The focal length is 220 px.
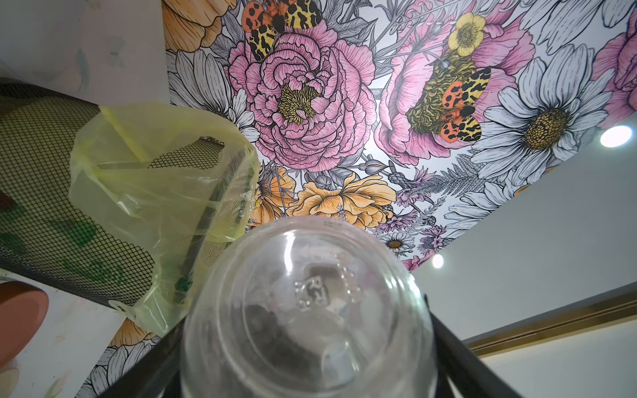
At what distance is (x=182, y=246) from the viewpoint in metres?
0.181

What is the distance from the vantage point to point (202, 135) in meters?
0.229

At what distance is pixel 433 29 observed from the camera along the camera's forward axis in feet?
1.332

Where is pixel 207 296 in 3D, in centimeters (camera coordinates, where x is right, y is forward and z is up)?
(-3.5, 7.5, -3.3)

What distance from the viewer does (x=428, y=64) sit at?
1.455ft

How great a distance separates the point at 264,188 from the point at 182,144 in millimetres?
502

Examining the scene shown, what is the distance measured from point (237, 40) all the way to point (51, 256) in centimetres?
43.1

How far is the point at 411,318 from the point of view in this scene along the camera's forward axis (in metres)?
0.073

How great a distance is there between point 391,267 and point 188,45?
570 millimetres

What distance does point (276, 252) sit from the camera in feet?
0.275

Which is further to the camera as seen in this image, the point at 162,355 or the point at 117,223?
the point at 117,223

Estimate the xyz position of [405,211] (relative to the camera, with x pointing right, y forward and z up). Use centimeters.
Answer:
(30.2, 71.8, -5.6)

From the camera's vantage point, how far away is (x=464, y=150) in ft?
1.829

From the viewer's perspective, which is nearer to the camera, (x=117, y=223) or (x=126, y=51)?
(x=117, y=223)

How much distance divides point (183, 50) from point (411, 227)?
2.575ft

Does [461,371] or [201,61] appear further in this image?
[201,61]

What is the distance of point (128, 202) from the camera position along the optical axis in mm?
162
